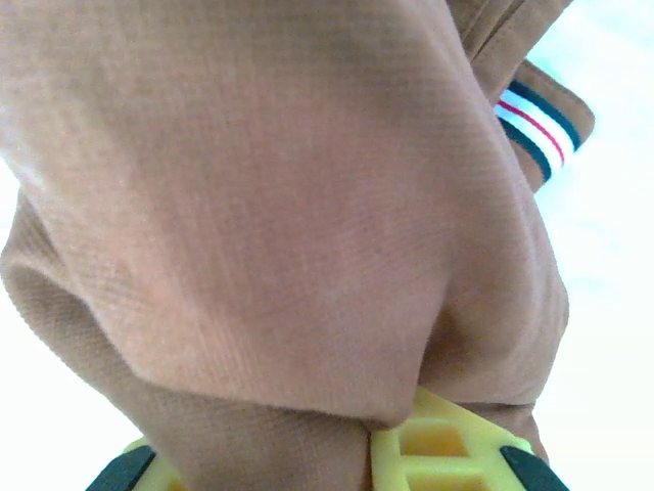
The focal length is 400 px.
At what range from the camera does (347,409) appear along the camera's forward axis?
62 millimetres

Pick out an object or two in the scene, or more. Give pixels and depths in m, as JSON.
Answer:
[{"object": "long pants", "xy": [286, 205], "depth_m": 0.054}]

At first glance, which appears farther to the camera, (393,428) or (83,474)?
(83,474)

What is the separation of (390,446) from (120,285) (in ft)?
0.163

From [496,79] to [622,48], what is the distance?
0.074 m

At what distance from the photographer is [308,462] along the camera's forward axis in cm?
6.0

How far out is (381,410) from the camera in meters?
0.066

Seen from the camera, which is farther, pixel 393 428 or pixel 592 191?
pixel 592 191

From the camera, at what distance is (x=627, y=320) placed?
0.163 metres

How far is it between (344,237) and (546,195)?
135 millimetres

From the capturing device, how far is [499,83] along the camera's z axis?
143 mm

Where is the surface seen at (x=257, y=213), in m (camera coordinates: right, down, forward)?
(-0.009, -0.005, 0.053)

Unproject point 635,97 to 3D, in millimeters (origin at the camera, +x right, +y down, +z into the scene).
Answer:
(130, -64, 168)

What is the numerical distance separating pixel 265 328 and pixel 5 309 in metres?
0.132

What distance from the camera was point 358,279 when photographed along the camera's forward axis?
0.061 m

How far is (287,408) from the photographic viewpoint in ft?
0.197

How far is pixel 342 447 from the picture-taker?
2.47 inches
